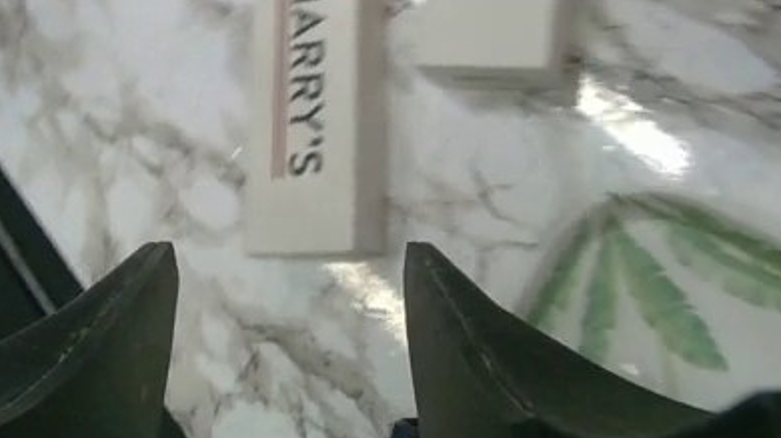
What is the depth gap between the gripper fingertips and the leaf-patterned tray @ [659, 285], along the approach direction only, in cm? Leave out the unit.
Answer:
7.5
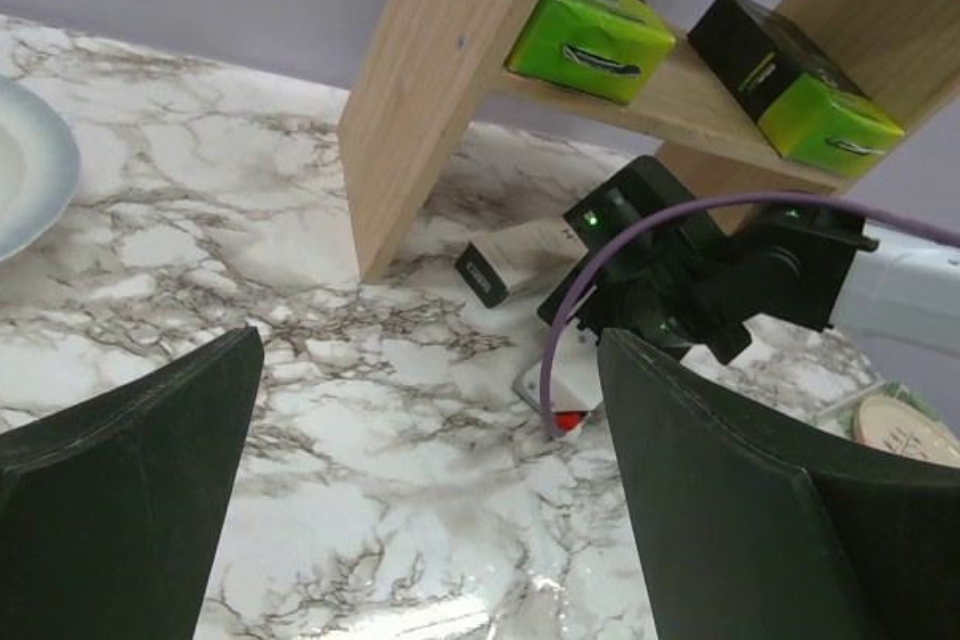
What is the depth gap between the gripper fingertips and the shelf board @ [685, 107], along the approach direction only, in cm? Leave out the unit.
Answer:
32.0
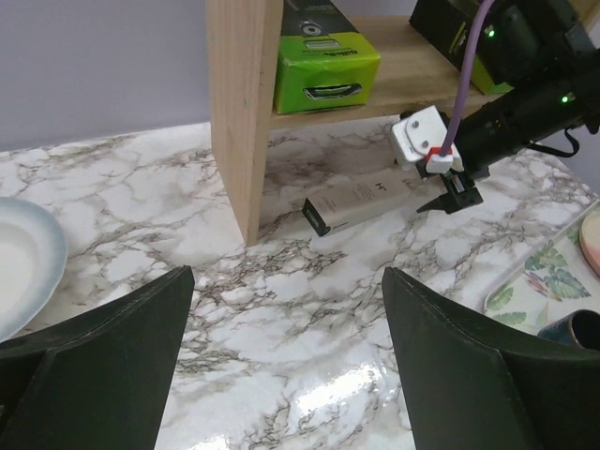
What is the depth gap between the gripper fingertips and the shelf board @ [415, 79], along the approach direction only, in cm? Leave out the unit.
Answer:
33.5
